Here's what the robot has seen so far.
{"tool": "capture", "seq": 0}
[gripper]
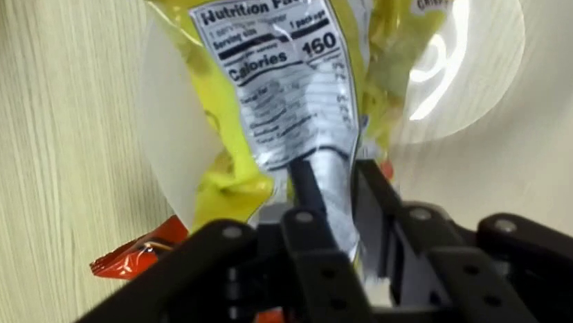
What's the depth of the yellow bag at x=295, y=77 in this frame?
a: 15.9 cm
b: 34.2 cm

a

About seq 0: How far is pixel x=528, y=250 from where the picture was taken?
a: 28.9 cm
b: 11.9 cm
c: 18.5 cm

b

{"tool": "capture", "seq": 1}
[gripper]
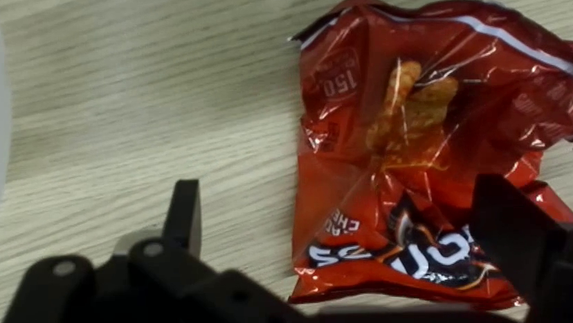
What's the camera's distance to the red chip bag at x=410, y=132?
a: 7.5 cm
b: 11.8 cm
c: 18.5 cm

c

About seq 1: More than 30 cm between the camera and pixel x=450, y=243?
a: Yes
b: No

b

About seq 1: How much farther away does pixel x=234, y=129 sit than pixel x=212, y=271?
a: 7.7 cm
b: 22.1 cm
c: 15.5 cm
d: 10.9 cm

d

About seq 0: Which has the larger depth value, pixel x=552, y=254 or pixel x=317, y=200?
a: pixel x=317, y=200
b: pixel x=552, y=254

a

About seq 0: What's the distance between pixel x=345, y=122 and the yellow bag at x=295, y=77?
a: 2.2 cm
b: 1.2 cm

a

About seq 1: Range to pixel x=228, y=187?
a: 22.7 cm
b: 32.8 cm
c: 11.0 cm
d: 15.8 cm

a

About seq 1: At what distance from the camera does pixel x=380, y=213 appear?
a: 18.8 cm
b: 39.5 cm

a

